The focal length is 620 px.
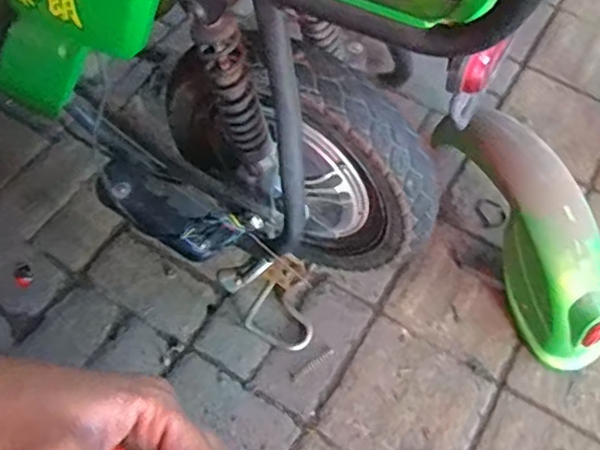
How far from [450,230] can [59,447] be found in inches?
32.92

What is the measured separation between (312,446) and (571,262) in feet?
1.34

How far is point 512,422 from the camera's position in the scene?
85.6cm

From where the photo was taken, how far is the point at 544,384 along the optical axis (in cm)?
88.7

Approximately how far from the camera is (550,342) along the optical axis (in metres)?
0.85

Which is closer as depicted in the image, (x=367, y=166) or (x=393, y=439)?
(x=367, y=166)

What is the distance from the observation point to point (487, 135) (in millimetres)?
903

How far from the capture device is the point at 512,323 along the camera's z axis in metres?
0.93

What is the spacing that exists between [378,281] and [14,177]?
0.60 metres

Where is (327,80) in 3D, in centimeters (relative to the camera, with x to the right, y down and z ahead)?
(2.7, -14.0, 60.4)

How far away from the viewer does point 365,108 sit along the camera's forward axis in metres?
0.61

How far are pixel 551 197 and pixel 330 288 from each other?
33.3 centimetres

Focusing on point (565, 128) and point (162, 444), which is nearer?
point (162, 444)

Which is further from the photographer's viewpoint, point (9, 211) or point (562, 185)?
point (9, 211)

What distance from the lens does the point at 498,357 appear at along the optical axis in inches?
35.44

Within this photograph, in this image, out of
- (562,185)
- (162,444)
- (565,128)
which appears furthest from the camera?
(565,128)

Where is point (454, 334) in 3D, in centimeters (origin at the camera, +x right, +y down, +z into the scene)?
(22.6, 15.9, 91.1)

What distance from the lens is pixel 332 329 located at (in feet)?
2.93

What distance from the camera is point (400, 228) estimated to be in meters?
0.69

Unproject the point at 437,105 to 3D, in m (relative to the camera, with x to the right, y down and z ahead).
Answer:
(0.243, -0.211, 1.097)

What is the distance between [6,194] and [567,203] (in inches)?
32.47

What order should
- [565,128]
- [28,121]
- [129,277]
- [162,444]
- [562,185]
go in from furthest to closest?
1. [565,128]
2. [129,277]
3. [562,185]
4. [28,121]
5. [162,444]

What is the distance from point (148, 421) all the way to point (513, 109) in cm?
101.2
